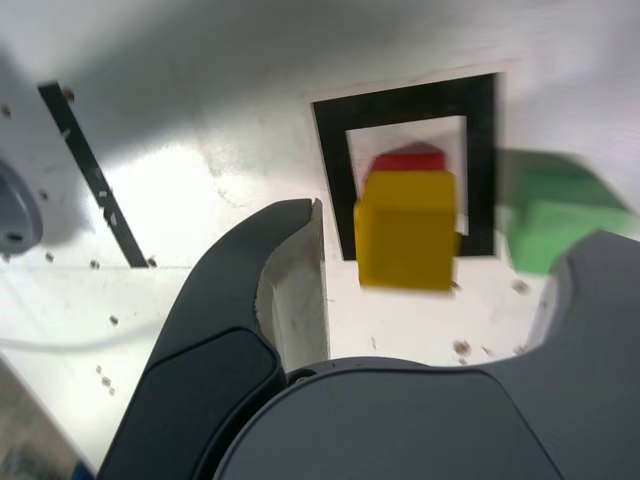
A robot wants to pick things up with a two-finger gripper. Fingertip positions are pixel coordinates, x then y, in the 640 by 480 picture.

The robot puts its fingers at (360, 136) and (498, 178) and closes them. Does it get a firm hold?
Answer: No

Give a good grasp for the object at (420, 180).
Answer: [[341, 217], [480, 222]]

